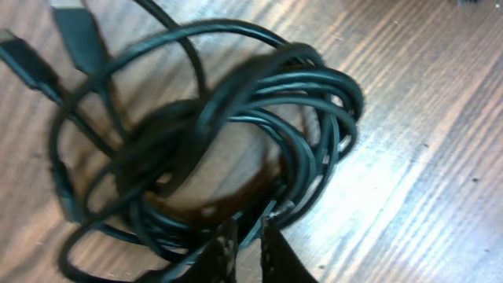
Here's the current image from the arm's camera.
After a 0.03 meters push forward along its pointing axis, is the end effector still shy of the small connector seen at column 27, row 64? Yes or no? yes
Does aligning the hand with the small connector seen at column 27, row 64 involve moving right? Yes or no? no
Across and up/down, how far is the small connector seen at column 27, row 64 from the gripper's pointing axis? left by 0.103 meters and up by 0.053 meters
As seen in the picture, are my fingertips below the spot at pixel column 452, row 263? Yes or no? no
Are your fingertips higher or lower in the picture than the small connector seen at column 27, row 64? lower
